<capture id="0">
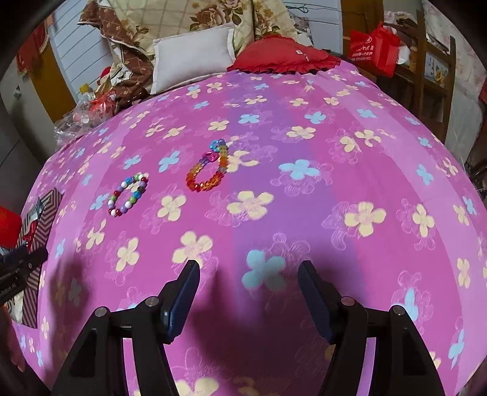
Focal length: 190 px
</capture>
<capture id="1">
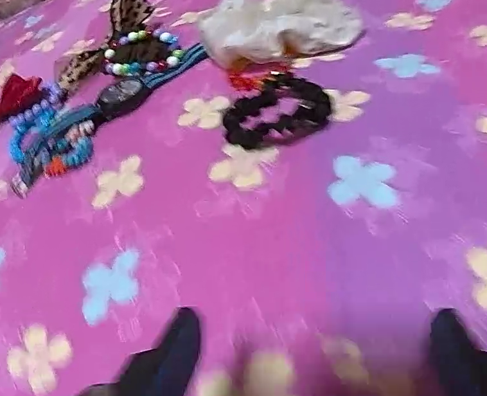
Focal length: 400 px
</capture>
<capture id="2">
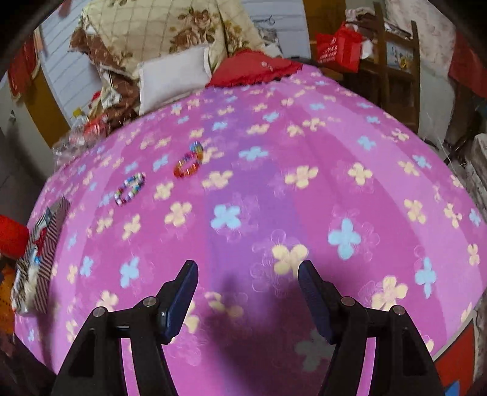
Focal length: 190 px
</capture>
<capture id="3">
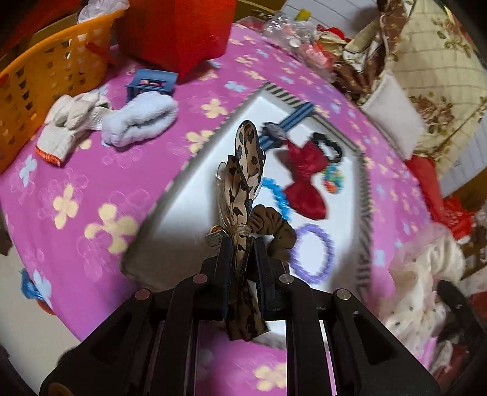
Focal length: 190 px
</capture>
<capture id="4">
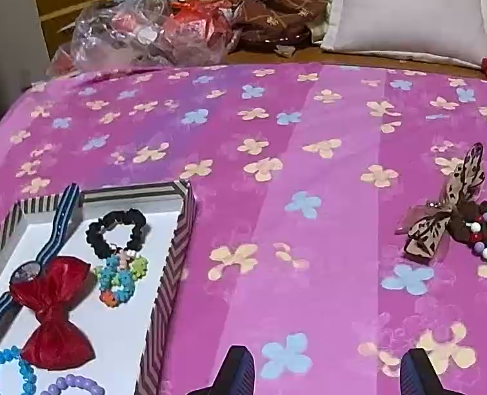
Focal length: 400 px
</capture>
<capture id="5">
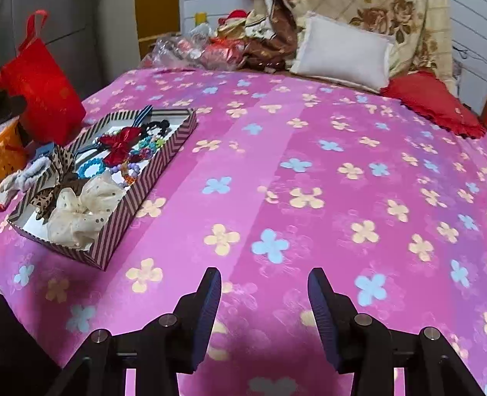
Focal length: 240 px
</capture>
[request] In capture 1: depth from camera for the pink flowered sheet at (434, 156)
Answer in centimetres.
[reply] Close to 20.6 cm.
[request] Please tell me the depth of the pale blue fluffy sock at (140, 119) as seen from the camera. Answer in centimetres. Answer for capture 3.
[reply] Somewhere near 15.8 cm.
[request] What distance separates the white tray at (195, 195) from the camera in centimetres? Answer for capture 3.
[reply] It's about 17.7 cm away.
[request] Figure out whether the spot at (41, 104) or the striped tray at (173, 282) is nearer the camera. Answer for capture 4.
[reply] Pretty sure it's the striped tray at (173, 282).
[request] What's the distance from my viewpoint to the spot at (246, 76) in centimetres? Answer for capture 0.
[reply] I'd estimate 46.7 cm.
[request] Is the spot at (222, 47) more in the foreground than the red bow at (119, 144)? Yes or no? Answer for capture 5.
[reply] No.
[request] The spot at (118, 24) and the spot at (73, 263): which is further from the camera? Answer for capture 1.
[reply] I'd go with the spot at (118, 24).
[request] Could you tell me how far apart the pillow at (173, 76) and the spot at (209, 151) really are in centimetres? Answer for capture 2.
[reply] 76.8 cm or so.
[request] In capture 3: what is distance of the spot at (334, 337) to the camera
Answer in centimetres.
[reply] I'd say 4.9 cm.
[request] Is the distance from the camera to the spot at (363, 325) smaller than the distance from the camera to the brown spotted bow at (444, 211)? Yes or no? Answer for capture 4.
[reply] Yes.
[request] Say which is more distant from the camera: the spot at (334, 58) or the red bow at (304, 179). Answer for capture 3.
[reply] That would be the spot at (334, 58).
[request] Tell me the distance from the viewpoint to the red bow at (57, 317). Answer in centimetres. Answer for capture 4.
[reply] The red bow at (57, 317) sits about 30.5 cm away.
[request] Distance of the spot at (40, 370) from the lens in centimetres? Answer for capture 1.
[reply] 17.6 cm or so.
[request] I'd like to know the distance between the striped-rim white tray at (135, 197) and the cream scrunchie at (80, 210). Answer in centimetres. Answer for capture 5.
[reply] Around 9.1 cm.
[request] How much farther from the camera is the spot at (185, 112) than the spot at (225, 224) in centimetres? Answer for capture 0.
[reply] Around 17.9 cm, I think.
